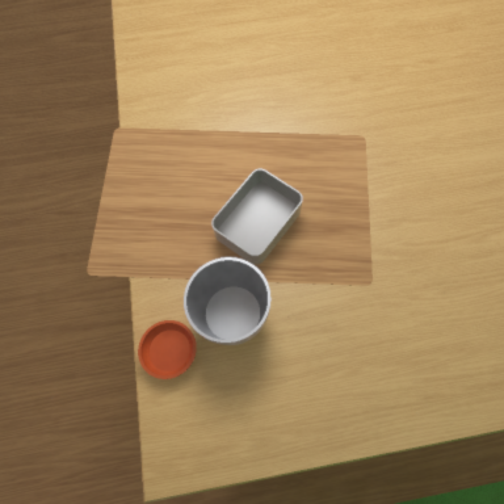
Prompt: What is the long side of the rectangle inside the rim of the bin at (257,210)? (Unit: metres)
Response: 0.094

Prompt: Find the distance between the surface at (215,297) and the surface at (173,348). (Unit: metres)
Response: 0.072

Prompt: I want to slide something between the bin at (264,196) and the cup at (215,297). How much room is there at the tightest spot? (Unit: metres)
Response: 0.023

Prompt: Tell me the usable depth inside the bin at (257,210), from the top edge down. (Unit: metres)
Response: 0.031

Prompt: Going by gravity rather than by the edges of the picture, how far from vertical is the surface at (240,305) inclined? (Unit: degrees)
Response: 90

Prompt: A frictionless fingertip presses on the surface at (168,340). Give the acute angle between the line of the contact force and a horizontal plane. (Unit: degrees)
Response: 90

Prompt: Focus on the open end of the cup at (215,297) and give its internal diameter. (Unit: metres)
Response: 0.080

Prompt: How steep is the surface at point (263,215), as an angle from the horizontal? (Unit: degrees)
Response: 0

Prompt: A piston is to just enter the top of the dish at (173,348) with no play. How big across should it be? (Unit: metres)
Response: 0.056

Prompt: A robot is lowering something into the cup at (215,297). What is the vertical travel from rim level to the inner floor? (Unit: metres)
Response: 0.069

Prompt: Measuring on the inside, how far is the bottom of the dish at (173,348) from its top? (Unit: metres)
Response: 0.012

